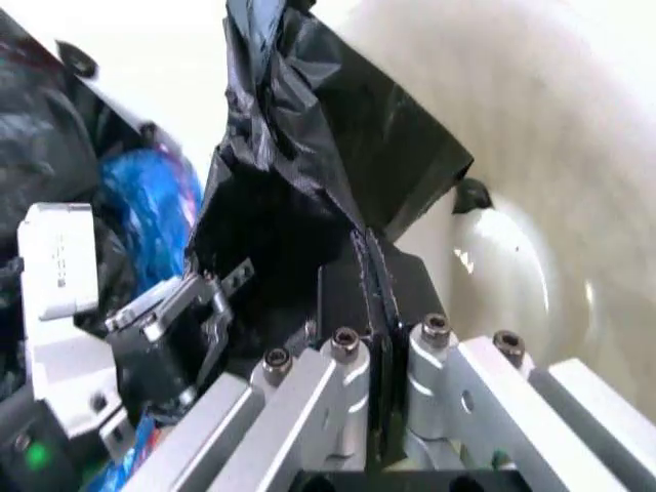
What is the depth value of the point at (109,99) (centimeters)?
Approx. 67.3 cm
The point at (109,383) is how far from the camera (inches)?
Approx. 6.7 in
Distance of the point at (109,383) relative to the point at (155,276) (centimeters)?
Approx. 48.0 cm
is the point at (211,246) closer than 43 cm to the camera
Yes
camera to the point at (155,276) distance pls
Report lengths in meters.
Approx. 0.607 m
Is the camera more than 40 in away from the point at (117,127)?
No
